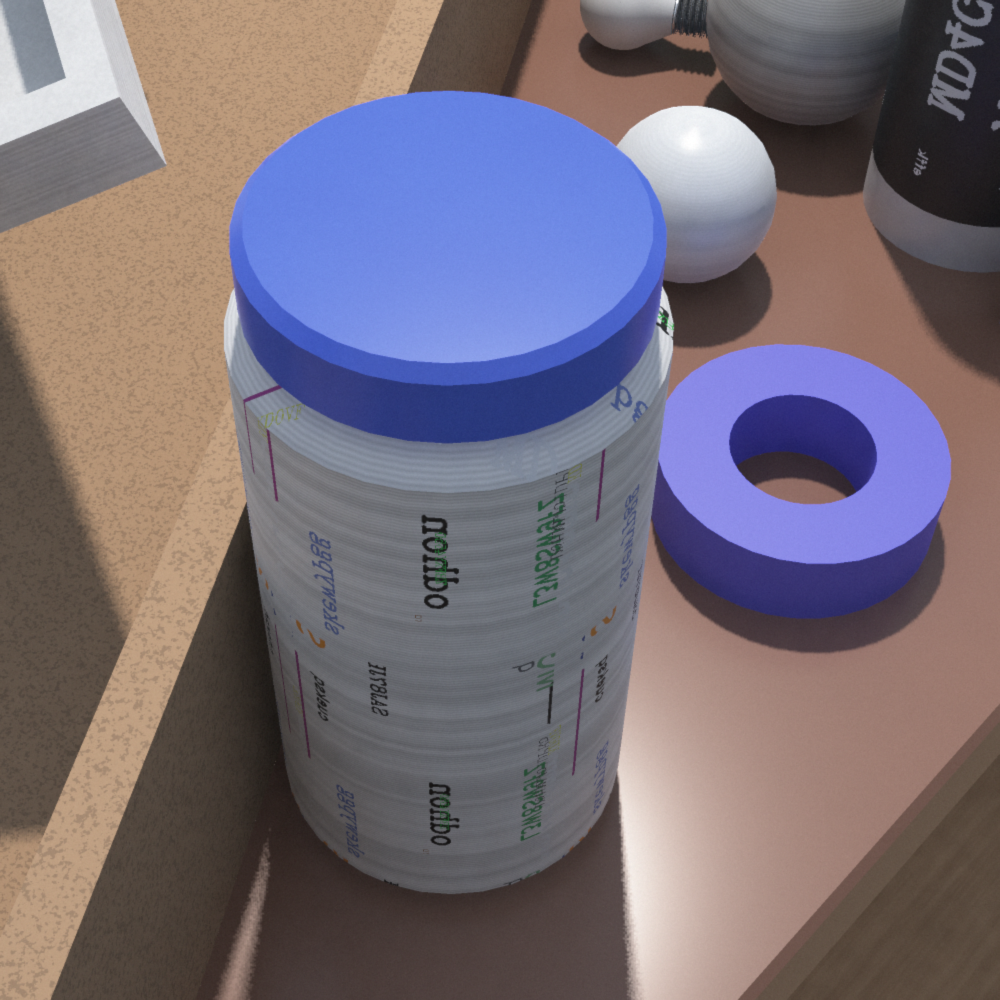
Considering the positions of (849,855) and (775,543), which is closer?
(849,855)

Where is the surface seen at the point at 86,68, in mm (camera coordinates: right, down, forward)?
(-67, -70, 279)

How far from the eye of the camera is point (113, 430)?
1.298 feet

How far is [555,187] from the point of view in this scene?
0.242 meters

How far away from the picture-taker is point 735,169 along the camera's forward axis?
15.94 inches

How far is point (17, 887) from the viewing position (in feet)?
1.055

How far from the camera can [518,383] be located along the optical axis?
0.221 metres

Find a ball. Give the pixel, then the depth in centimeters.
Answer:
(705, 188), 40.3 centimeters

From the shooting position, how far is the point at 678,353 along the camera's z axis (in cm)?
41.9

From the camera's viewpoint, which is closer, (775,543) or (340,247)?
(340,247)

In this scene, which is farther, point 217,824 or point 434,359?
point 217,824

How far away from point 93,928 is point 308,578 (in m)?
0.059

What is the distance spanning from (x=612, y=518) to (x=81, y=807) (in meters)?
0.088

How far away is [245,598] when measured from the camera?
0.981ft

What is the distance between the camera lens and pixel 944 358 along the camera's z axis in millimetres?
419

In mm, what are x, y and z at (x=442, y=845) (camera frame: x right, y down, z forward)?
(-10, 61, 305)

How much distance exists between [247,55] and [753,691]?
0.804 ft

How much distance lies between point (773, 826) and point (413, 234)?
0.156m
